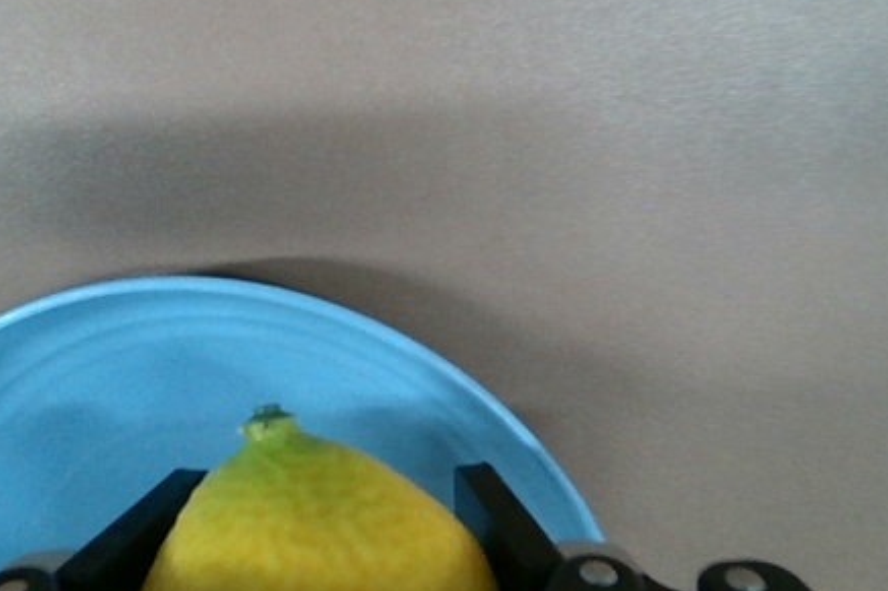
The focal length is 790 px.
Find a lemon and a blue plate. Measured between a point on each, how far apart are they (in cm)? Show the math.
Lemon: at (307, 567), depth ≈ 11.0 cm
Blue plate: at (37, 429), depth ≈ 19.9 cm
Difference in the image plane ≈ 7.8 cm
Depth difference = 19.9 − 11.0 = 8.9 cm
Total distance = √(difference in the image plane² + depth difference²) = √(7.8² + 8.9²) = 11.8 cm
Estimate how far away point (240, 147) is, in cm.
19.2
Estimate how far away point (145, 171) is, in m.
0.195
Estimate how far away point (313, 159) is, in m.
0.191
